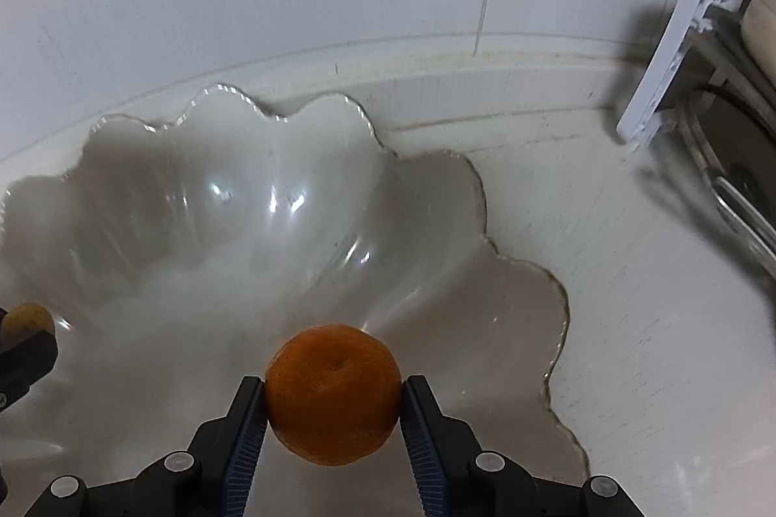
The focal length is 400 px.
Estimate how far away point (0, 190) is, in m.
0.200
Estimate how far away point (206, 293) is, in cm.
19.7
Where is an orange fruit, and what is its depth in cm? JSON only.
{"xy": [332, 383], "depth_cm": 10.7}
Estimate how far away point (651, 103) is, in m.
0.191
